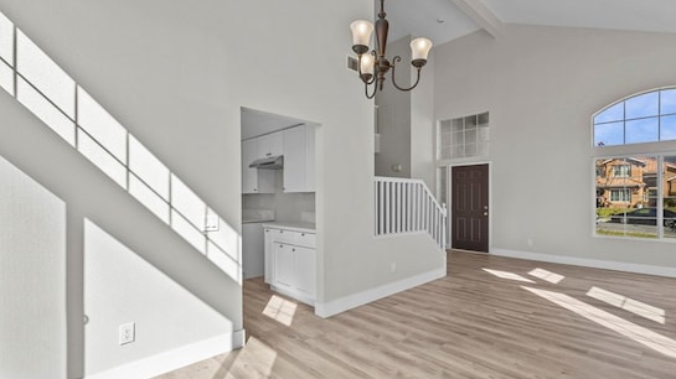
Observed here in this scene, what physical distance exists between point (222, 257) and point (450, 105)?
674 cm

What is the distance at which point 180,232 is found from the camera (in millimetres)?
2514

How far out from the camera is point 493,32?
6891mm

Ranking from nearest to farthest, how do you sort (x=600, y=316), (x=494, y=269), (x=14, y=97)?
(x=14, y=97), (x=600, y=316), (x=494, y=269)

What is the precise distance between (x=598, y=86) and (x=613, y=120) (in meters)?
0.66

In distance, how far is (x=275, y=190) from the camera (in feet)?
18.6

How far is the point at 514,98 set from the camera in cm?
673

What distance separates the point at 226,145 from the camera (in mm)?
2776

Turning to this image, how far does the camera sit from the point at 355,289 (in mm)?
3743

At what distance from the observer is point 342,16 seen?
370 cm

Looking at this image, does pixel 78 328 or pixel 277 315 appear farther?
pixel 277 315

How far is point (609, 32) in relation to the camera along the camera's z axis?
550 centimetres

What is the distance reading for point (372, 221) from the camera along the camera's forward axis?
13.0ft

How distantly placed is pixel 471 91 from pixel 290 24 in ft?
18.1

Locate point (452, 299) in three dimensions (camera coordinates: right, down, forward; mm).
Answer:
(1376, 1319, 3952)

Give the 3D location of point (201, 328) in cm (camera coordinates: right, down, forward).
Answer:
(-102, 106, 260)

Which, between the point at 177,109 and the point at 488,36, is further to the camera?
the point at 488,36

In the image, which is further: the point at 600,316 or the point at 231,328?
the point at 600,316

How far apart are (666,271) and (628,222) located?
89cm

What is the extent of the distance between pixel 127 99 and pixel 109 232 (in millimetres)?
869

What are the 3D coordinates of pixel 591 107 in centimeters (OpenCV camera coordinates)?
(444, -144, 571)

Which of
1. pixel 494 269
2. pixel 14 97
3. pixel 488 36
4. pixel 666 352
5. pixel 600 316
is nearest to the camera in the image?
pixel 14 97

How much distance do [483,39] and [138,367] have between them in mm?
8049
